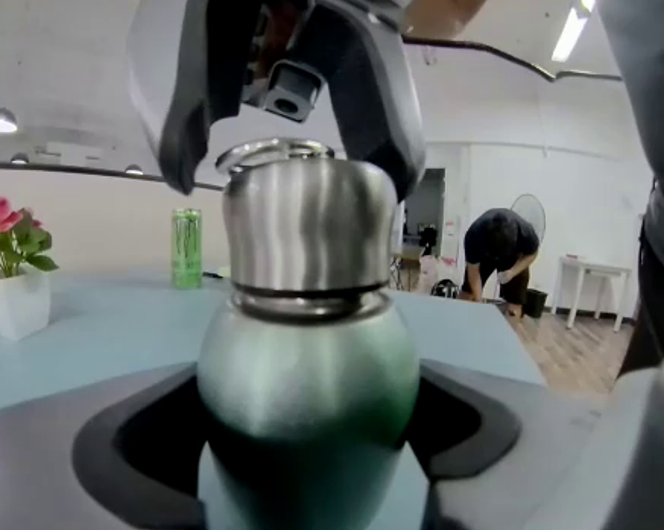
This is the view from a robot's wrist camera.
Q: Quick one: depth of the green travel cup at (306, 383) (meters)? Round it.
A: About 0.06 meters from the camera.
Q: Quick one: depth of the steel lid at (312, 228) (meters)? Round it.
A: About 0.06 meters from the camera.
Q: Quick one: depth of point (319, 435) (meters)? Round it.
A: About 0.06 meters from the camera.
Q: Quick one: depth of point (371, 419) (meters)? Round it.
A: About 0.07 meters from the camera.
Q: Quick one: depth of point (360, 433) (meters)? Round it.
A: About 0.07 meters from the camera.
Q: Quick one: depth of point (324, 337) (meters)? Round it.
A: About 0.07 meters from the camera.
